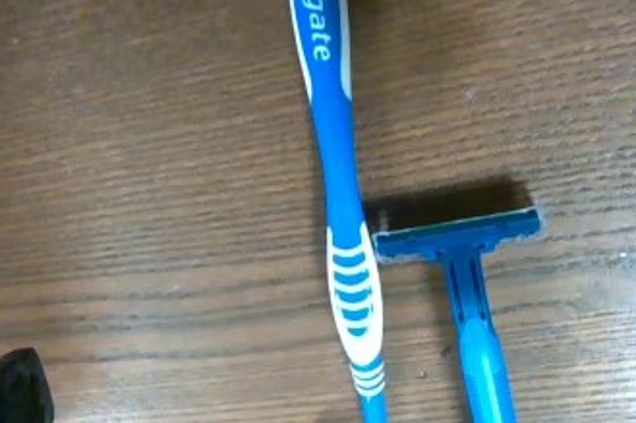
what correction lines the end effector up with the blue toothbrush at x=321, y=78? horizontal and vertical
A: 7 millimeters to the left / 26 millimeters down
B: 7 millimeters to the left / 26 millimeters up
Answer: B
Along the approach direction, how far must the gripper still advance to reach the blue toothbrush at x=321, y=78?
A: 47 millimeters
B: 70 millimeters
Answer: B
